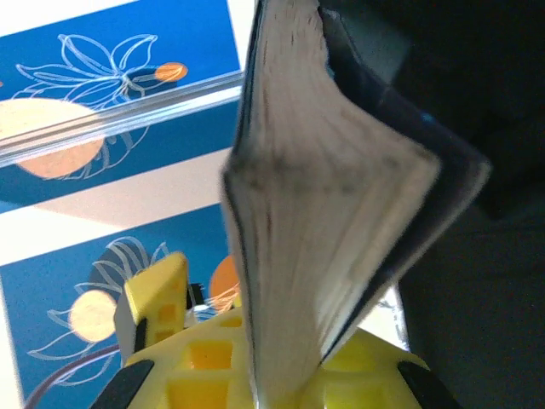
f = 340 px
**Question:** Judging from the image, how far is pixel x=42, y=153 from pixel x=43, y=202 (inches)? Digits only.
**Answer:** 4.1

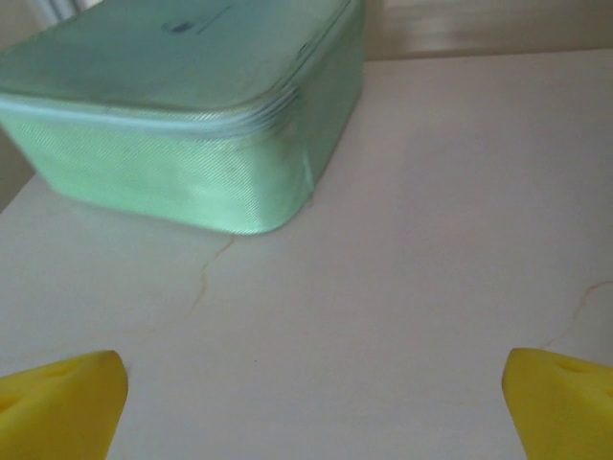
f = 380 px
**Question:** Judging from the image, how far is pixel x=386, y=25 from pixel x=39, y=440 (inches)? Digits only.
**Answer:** 18.1

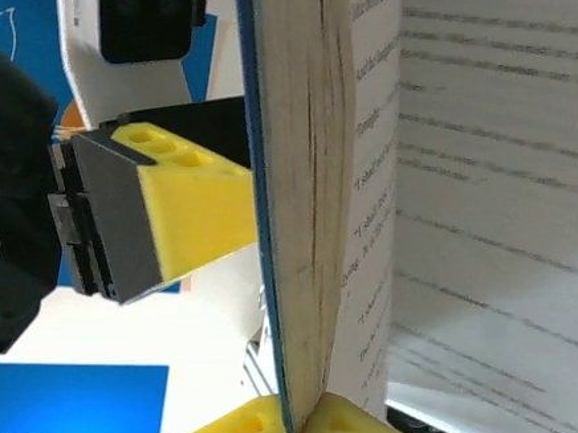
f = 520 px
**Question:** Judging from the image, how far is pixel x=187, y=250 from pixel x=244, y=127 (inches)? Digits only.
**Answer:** 4.0

